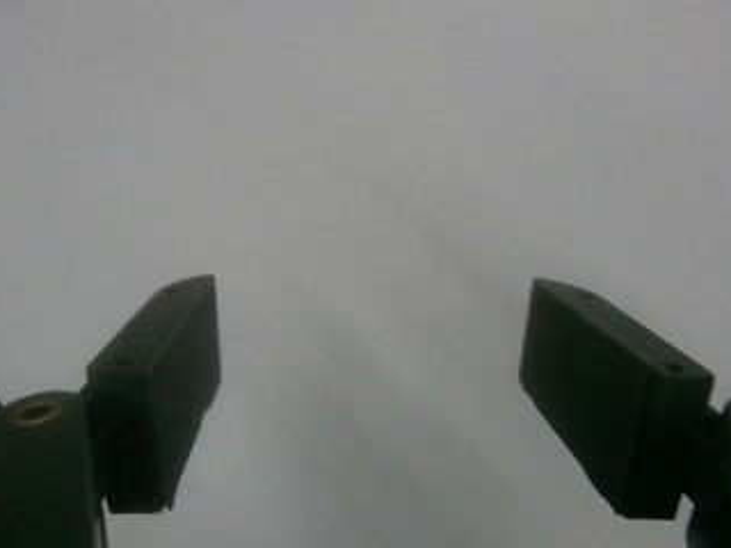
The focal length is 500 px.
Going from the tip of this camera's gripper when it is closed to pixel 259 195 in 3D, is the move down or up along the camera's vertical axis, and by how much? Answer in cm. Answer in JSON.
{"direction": "up", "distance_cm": 3.9}

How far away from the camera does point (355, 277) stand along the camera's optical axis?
0.190 m

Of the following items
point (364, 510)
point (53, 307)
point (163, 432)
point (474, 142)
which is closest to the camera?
point (163, 432)

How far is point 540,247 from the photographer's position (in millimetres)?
204

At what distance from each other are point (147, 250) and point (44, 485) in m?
0.150

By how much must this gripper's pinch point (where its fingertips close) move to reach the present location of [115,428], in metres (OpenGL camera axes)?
(-0.034, -0.015, 0.048)

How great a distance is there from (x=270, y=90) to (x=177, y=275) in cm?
10.5

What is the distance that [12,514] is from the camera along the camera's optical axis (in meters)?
0.047

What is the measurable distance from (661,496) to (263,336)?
0.421ft

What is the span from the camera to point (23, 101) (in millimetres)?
220

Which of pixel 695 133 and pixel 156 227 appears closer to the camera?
pixel 156 227

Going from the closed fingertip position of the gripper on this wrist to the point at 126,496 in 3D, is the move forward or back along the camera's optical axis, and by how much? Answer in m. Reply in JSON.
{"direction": "back", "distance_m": 0.046}

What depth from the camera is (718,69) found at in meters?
0.266

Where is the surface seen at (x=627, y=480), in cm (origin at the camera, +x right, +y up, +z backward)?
(3.8, -3.0, -7.5)

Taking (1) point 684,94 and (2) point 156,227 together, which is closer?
(2) point 156,227

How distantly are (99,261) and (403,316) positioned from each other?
0.388 ft

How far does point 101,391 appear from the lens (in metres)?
0.064

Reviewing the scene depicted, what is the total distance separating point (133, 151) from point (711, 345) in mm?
241

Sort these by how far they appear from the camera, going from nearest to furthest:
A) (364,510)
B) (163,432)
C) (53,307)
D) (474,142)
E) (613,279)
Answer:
(163,432) → (364,510) → (53,307) → (613,279) → (474,142)

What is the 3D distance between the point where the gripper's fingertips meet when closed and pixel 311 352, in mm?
68

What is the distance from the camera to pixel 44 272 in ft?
0.589

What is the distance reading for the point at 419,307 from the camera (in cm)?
18.6

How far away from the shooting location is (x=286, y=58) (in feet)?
0.809

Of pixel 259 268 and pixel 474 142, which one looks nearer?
pixel 259 268

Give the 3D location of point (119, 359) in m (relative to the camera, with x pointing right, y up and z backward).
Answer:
(-0.034, -0.012, -0.067)

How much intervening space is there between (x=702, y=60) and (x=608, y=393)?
0.872 feet

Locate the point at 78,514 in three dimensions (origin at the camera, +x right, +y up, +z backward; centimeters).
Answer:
(-2.9, -2.4, -4.7)
